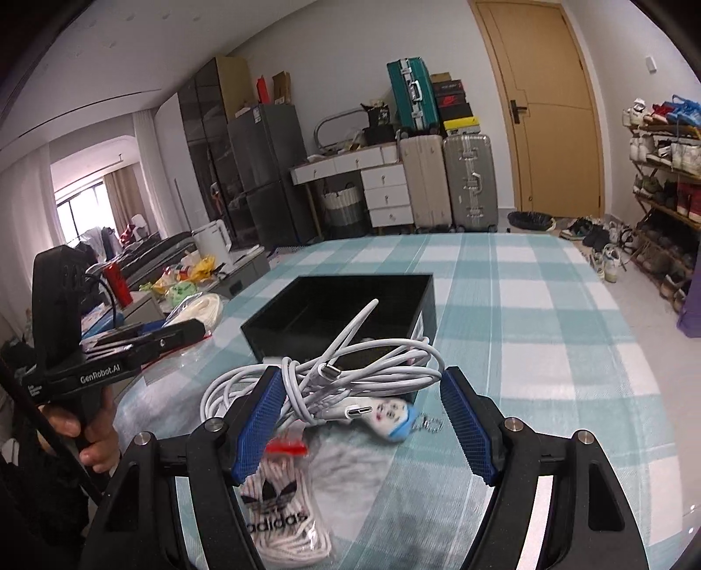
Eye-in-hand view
Query: closer to camera: the surface at [170, 182] or the surface at [386, 471]?
Result: surface at [386, 471]
Query: Out of the surface at [378, 232] and the surface at [219, 191], which one is the farther away?
Result: surface at [219, 191]
Query: Quick one: depth of the surface at [242, 257]? Give it in metres.
Result: 1.19
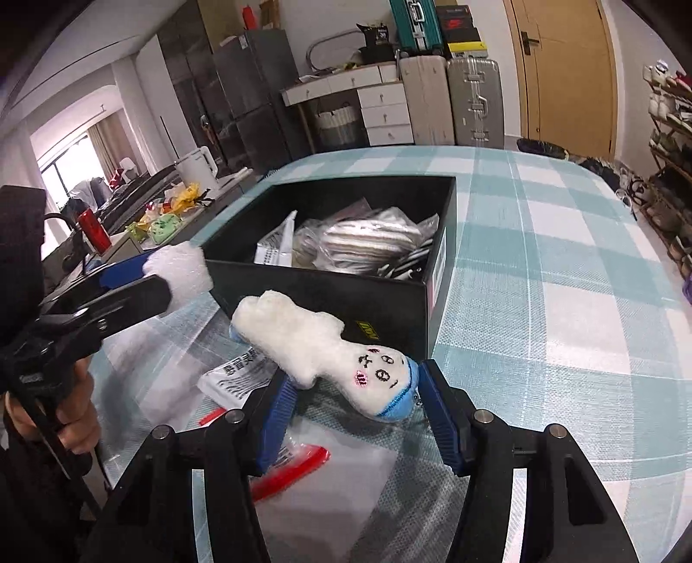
Query: closer to camera: the surface at [339, 183] or the surface at [393, 469]?
Result: surface at [393, 469]
Query: Out of the surface at [503, 422] and the surface at [414, 470], which one is the farther away?
Result: surface at [414, 470]
Query: Quick one: depth of the surface at [157, 206]? Give it in metres.
Result: 0.81
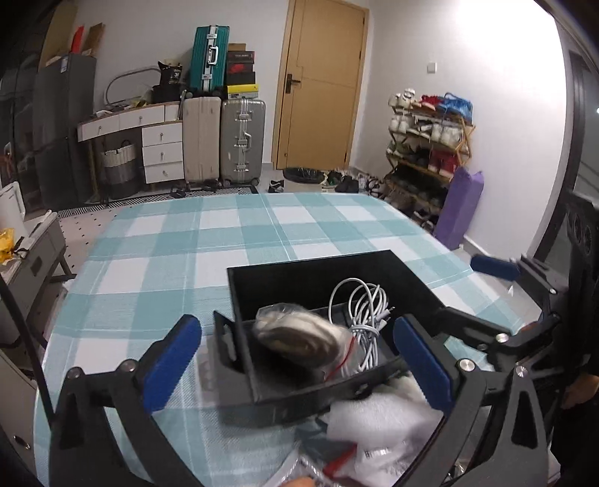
Query: closer to camera: the surface at [356, 436] or the surface at [222, 312]?
Result: surface at [356, 436]
Query: Out of the surface at [356, 151] and the surface at [111, 212], which one is the farther away?
Result: surface at [356, 151]
Query: Quick one: depth of the surface at [303, 356]? Give it in metres.
Result: 0.16
